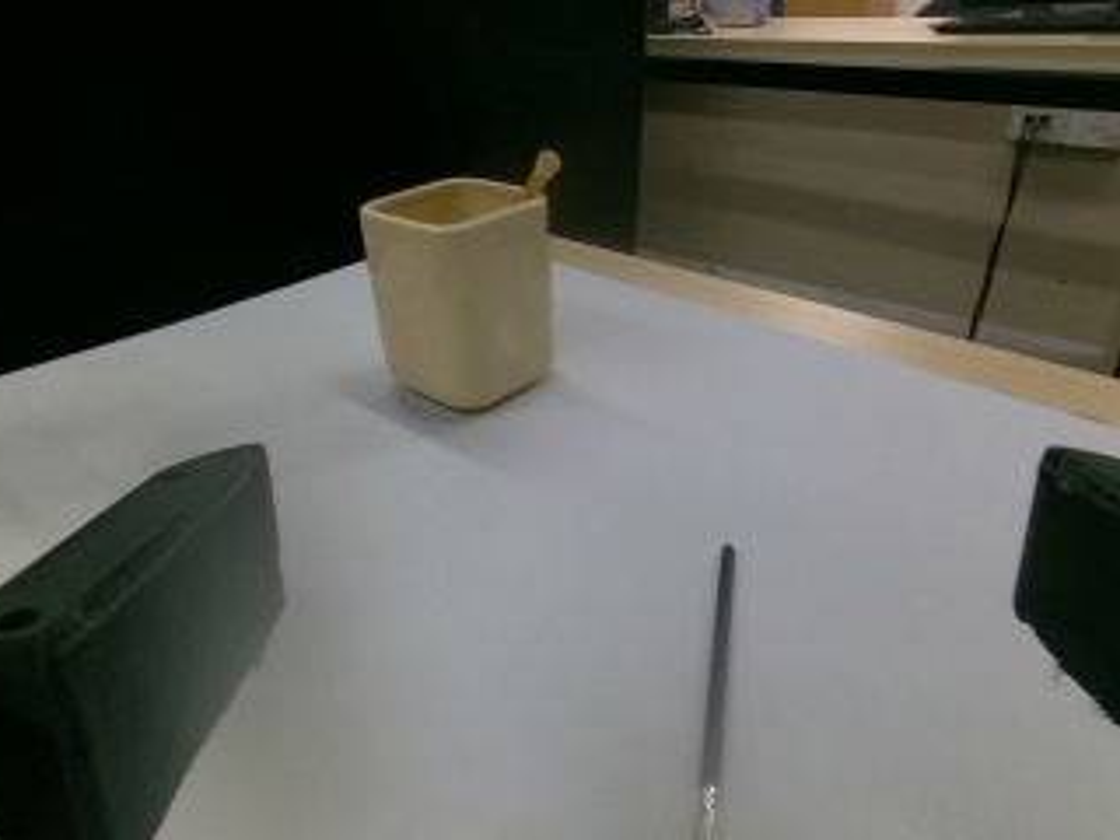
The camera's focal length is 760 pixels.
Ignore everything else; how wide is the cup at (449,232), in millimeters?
About 97 millimeters.
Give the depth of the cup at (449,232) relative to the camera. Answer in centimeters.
About 37.4 centimeters.
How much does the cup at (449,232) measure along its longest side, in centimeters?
About 13.9 centimeters.
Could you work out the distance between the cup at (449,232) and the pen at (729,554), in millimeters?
About 203 millimeters.
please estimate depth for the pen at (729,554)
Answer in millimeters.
About 316 millimeters.
